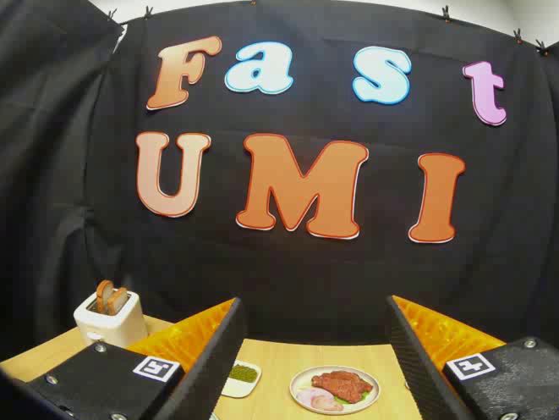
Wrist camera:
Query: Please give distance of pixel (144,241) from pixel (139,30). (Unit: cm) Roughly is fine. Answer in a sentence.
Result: The actual distance between pixel (144,241) and pixel (139,30) is close to 100 centimetres.
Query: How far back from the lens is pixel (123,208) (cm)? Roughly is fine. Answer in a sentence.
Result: Pixel (123,208) has a depth from the camera of 92 centimetres.
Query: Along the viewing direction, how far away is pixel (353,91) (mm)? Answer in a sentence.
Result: In camera coordinates, pixel (353,91) has a depth of 735 millimetres.
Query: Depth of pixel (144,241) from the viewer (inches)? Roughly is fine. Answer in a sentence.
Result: In this image, the depth of pixel (144,241) is roughly 36 inches.
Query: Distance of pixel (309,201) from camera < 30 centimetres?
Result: No
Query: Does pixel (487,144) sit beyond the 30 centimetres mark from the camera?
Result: Yes
